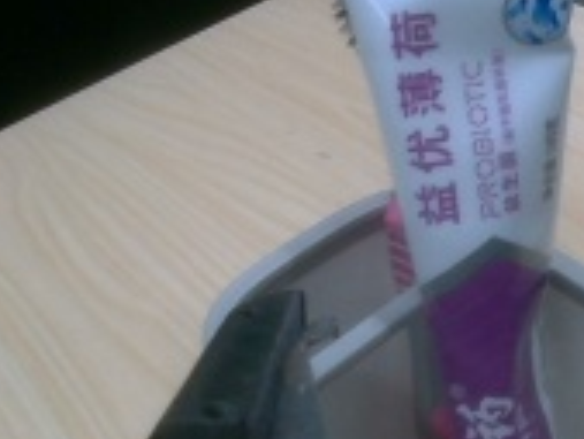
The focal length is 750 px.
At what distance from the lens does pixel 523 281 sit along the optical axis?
0.476 feet

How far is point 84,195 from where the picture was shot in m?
0.431

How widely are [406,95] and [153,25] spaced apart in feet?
1.537

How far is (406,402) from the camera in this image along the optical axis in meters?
0.178

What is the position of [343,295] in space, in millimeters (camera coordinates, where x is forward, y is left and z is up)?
(200, -14, -20)

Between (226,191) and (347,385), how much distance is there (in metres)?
0.250

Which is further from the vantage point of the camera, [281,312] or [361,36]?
[361,36]

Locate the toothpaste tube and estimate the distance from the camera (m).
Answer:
(464, 195), 0.139 m

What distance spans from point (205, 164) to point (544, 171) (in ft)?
0.997

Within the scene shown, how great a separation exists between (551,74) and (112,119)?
0.384 metres

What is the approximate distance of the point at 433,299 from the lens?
148 millimetres

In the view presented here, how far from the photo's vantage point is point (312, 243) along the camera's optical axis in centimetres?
19.1

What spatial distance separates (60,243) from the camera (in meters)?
0.404

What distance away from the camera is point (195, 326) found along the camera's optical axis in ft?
1.105

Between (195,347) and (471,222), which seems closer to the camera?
(471,222)

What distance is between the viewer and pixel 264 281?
0.609ft

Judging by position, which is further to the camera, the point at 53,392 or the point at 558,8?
the point at 53,392

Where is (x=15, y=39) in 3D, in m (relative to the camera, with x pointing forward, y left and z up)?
(0.531, 0.176, 0.114)
